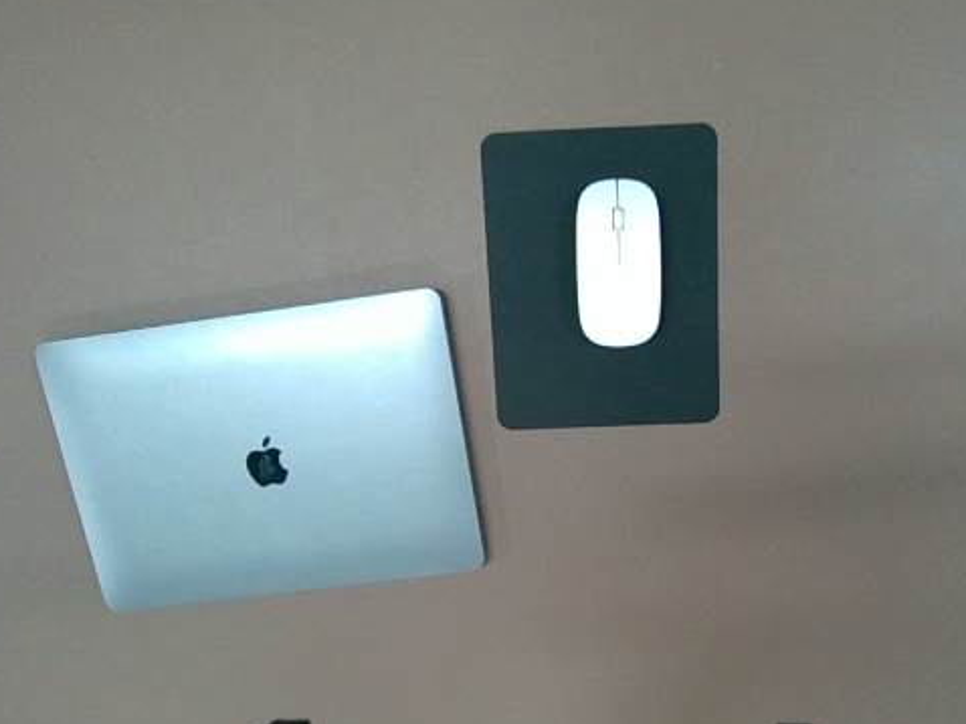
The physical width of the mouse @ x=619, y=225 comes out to 5.9 centimeters.
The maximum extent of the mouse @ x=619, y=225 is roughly 11.3 centimeters.
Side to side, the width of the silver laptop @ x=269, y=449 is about 21.0 centimeters.
